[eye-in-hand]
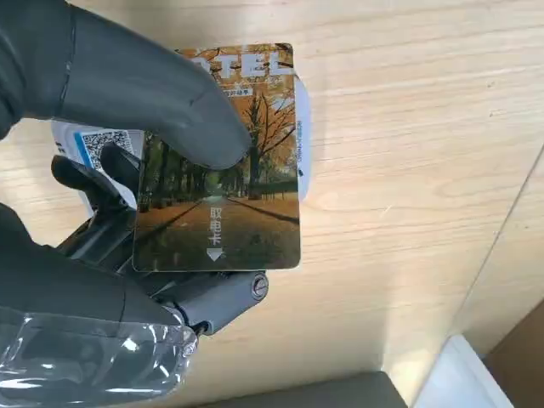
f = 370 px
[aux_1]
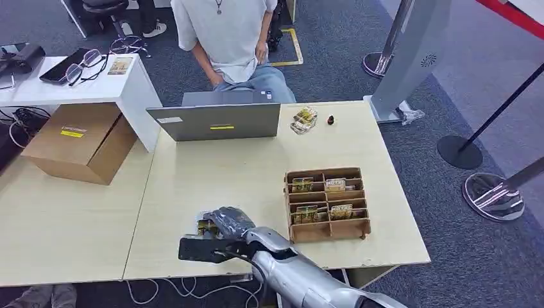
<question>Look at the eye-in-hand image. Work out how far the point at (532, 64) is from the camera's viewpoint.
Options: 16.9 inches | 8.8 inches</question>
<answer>8.8 inches</answer>
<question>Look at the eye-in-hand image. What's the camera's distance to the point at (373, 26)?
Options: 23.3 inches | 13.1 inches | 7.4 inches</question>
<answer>7.4 inches</answer>
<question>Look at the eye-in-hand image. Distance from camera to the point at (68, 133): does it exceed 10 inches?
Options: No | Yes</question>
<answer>No</answer>
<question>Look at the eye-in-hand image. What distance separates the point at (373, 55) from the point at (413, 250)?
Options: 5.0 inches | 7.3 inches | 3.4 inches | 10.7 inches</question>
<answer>7.3 inches</answer>
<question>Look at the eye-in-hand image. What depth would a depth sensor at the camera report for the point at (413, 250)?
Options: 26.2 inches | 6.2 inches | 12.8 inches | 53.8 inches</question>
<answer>12.8 inches</answer>
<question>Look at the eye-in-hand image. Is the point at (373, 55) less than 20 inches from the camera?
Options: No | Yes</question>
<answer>Yes</answer>
